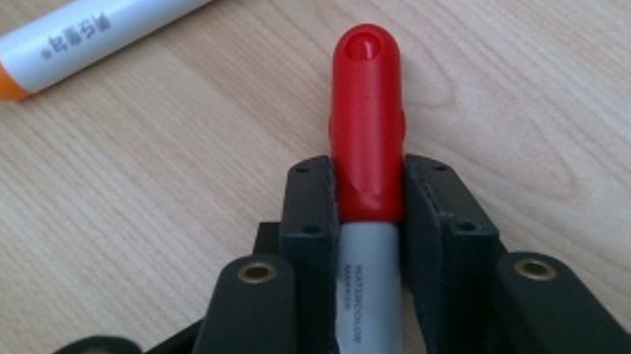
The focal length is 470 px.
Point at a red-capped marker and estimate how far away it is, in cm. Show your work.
Position in the image: (366, 119)
Endpoints: (367, 24), (367, 219)
Size in the image = 219 - 24 = 195 px
Real size: about 3.9 cm
Depth = focal length * real size / size in the image = 470 * 3.9 / 195 = 9.4 cm
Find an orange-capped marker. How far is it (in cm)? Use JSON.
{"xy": [68, 39], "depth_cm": 11.5}
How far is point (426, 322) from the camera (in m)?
0.08
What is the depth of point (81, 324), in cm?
11.0
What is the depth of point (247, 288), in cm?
6.4
